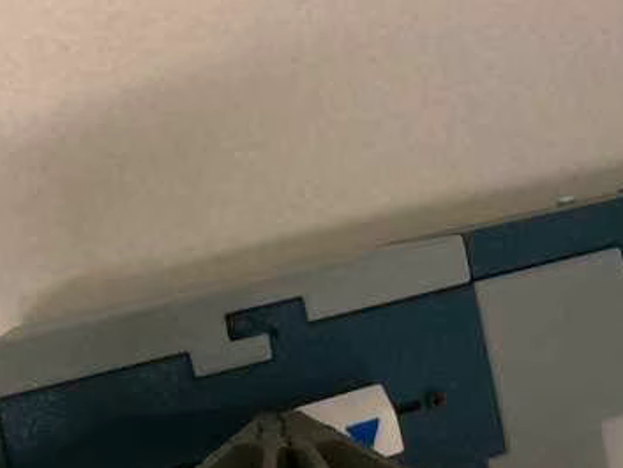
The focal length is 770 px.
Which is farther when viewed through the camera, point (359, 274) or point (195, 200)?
point (195, 200)

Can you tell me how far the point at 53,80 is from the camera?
0.227 metres

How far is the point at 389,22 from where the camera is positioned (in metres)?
0.261

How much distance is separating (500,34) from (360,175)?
71 mm

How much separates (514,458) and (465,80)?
0.470ft

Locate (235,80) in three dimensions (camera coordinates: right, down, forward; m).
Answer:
(-0.024, -0.048, 0.244)

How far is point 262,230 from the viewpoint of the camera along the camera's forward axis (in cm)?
24.1

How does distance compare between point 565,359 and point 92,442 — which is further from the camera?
point 565,359

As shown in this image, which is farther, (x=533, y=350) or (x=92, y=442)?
(x=533, y=350)

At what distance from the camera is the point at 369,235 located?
0.252 metres

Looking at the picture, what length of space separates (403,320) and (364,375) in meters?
0.014

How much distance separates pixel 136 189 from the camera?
9.08 inches

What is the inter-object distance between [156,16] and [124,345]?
13.2 cm

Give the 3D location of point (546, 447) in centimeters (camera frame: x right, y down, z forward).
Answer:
(5.0, 4.6, 16.7)

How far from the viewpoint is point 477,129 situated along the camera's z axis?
26.7cm

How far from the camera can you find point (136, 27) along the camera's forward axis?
23.6 centimetres

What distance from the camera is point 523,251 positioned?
16.9cm

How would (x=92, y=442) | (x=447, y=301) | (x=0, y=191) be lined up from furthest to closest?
(x=0, y=191) > (x=447, y=301) > (x=92, y=442)

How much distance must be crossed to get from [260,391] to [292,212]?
104 mm

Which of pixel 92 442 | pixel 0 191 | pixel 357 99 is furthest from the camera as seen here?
pixel 357 99

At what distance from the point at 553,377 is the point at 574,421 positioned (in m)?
0.011

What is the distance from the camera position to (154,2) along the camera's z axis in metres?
0.238

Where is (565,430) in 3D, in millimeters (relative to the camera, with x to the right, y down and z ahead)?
(55, 43, 169)
